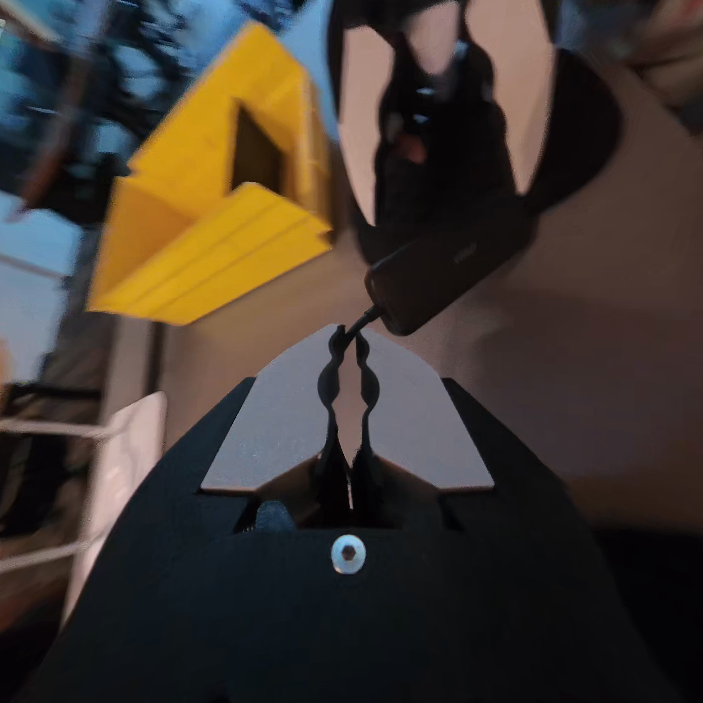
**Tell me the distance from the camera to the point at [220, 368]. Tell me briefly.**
It's roughly 14.0 inches from the lens.

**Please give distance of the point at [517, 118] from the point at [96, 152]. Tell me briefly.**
212.7 inches or so.

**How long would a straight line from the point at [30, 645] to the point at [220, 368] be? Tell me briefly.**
Close to 76.4 inches.

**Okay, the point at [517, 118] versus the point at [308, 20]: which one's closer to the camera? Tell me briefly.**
The point at [517, 118], by the look of it.

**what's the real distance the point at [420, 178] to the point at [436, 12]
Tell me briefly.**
Roughly 3.6 inches.

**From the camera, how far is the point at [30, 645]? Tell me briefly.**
49.3 inches, roughly.

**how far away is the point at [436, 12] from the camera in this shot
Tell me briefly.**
Maybe 5.8 inches.

